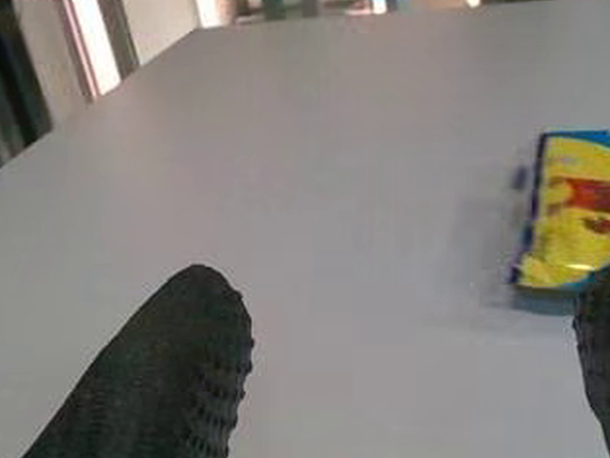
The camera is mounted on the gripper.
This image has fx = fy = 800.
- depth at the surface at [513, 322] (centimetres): 28.6
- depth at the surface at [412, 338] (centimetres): 28.8
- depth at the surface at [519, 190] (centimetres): 37.2
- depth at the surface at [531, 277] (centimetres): 27.3
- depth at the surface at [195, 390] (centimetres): 7.8
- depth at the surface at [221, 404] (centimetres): 8.9
